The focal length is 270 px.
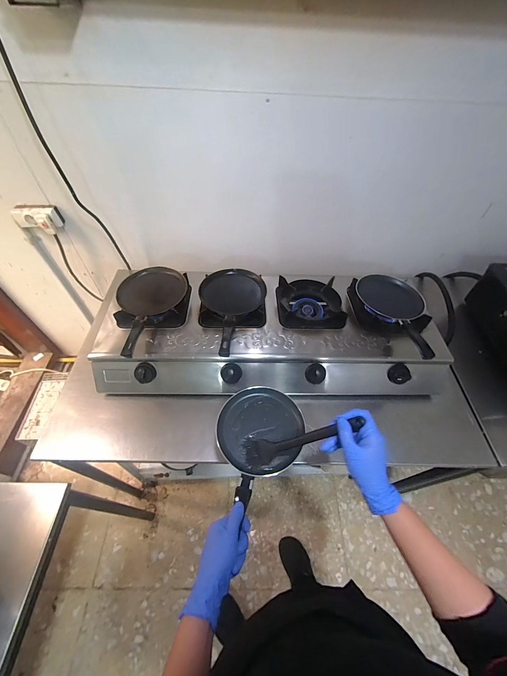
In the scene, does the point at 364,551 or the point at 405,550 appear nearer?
the point at 405,550

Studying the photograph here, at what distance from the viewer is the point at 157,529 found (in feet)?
3.79

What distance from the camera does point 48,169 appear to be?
2.624 feet

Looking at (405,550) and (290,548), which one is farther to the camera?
(290,548)

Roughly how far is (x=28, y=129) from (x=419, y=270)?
4.420 feet

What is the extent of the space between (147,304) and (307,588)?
1187 mm

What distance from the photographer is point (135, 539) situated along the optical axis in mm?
1129

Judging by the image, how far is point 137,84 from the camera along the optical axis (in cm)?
67.9

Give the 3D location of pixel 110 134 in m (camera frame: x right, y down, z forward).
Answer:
(-0.393, -0.562, 0.749)

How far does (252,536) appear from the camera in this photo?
1.16 metres

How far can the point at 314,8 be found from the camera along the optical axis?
1.889 ft

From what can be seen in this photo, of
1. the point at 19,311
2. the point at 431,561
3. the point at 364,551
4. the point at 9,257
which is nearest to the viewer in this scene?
the point at 431,561

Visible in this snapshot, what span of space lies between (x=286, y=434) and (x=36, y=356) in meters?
1.54

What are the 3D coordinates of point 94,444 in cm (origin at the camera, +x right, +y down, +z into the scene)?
(-38.1, 25.5, 65.2)

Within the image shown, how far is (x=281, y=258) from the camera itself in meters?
1.09

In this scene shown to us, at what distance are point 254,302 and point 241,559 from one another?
1.743ft

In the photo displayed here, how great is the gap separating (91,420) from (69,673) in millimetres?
967

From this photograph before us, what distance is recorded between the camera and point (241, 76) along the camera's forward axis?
671 mm

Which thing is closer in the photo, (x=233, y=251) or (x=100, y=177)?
(x=100, y=177)

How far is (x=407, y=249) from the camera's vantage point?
3.510ft

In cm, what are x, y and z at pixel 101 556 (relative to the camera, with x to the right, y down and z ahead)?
(-61.2, 87.7, 109.2)

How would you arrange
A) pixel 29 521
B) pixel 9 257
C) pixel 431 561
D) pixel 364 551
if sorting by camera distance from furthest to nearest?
pixel 364 551, pixel 9 257, pixel 29 521, pixel 431 561

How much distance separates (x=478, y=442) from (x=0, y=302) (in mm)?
1877
